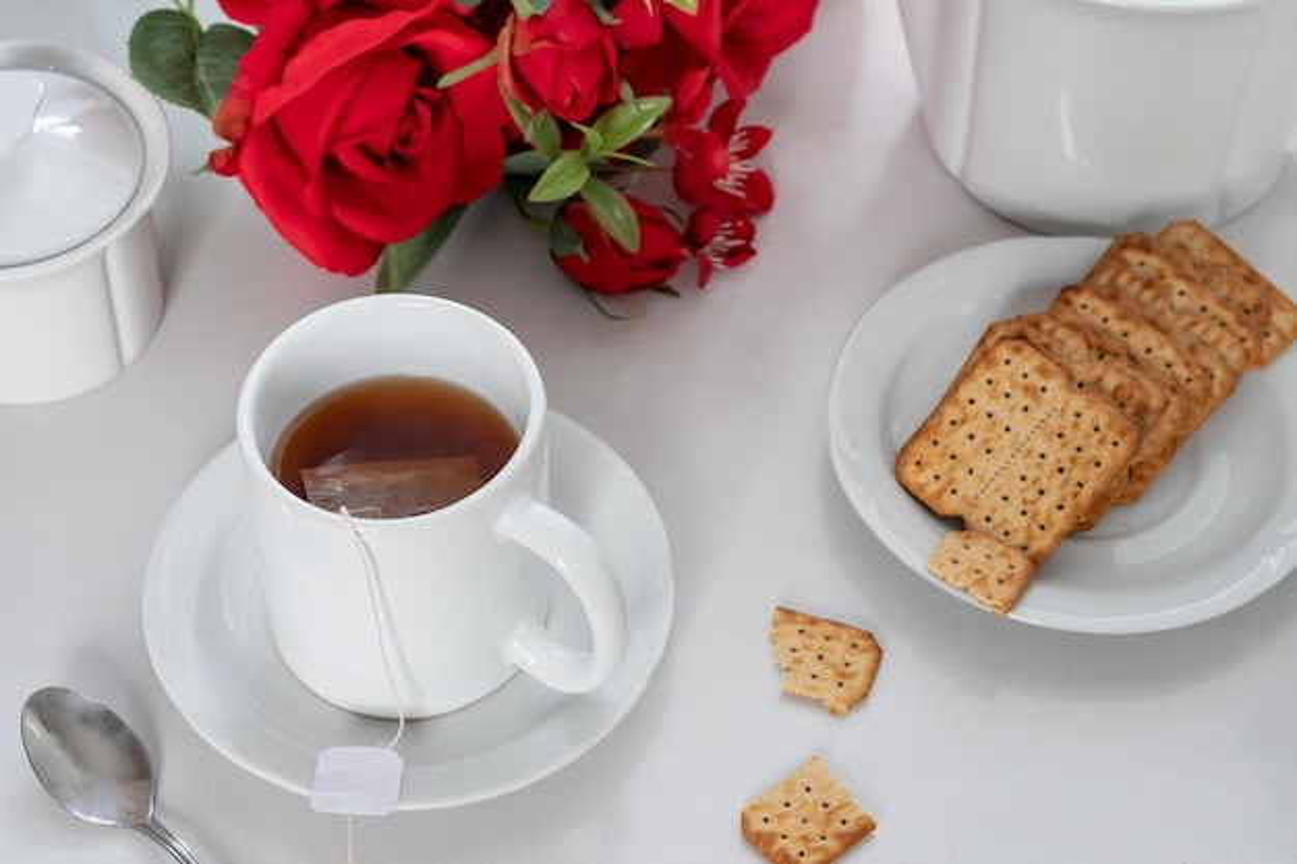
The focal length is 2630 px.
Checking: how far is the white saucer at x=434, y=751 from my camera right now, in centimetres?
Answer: Around 71.1 cm
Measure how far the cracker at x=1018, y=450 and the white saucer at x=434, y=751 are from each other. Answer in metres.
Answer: Around 0.194 m
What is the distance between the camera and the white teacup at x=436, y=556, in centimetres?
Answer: Around 67.5 cm
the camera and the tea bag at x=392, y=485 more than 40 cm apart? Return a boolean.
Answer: True
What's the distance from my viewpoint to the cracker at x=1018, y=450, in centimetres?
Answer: Around 77.0 cm
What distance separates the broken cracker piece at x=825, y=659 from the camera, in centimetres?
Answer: Around 75.5 cm
